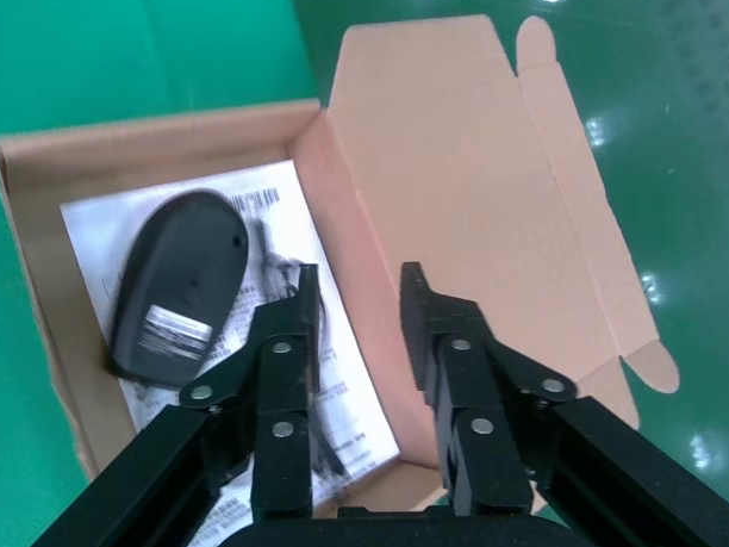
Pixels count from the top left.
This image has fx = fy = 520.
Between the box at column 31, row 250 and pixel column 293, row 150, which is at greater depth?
pixel column 293, row 150
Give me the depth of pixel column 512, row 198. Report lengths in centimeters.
38.3
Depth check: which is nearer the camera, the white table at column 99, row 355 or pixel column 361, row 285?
not in this picture
